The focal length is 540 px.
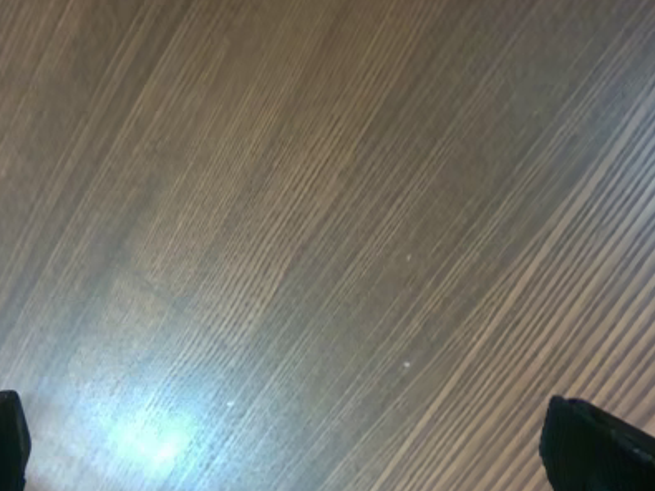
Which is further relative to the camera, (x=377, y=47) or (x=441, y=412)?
(x=441, y=412)

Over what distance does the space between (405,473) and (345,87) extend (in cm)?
24.8

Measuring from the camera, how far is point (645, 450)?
75 millimetres

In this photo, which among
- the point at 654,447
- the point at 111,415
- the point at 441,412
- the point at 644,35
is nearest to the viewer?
the point at 654,447

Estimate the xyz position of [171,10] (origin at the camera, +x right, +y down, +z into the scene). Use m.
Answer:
(-0.099, -0.149, 0.329)

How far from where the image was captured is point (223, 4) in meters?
0.324

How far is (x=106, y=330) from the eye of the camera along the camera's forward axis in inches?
14.49

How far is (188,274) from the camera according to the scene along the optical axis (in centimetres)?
35.4

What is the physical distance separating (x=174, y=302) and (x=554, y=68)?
0.274 meters

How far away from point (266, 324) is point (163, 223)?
9.5 centimetres

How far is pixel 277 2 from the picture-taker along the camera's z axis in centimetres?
32.0

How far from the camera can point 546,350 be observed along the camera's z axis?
13.05 inches

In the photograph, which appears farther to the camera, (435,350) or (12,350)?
(12,350)

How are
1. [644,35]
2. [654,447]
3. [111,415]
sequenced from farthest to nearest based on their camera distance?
[111,415], [644,35], [654,447]

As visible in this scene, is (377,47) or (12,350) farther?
(12,350)

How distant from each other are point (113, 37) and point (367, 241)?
8.28 inches

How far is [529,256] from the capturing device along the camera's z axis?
1.063 ft

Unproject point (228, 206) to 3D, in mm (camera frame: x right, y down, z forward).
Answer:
(-64, -25, 343)

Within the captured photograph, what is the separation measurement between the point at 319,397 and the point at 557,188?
0.195 m

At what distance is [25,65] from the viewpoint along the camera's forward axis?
1.137ft

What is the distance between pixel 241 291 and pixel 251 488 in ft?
0.453

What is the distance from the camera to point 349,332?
345 millimetres

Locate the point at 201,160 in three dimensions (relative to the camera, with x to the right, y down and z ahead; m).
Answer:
(-0.081, -0.055, 0.341)
